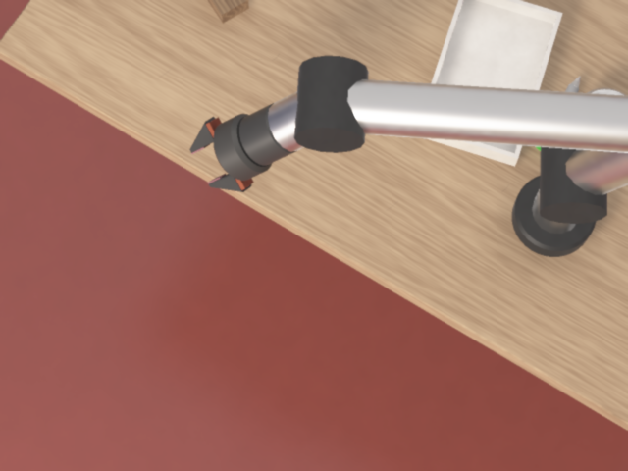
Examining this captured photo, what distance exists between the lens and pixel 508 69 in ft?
6.367

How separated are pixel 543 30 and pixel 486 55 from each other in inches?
3.38

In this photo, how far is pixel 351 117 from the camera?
161.7cm

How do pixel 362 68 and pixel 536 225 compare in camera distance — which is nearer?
pixel 362 68

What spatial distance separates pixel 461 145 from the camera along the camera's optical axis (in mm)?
1896

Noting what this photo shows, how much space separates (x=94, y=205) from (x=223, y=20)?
0.932m

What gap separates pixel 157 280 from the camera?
9.055 feet

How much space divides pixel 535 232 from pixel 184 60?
1.699ft

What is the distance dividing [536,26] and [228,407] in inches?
41.36

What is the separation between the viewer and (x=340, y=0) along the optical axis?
197.1 cm

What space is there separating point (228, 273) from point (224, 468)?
0.370 metres

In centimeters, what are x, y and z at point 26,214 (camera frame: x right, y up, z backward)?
(-55.4, 4.1, -279.6)

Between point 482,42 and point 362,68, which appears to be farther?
point 482,42

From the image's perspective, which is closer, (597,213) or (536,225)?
(597,213)

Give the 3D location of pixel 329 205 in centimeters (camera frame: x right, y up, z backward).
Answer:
(2.0, 3.9, -188.5)

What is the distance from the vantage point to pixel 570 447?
2674 millimetres

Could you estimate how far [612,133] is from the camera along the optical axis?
5.092ft

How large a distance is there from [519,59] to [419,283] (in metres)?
0.340

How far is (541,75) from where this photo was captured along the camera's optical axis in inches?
75.23

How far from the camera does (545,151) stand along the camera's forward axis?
1.726 metres

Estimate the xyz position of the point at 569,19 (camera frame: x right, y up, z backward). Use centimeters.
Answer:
(34.6, 29.3, -196.6)
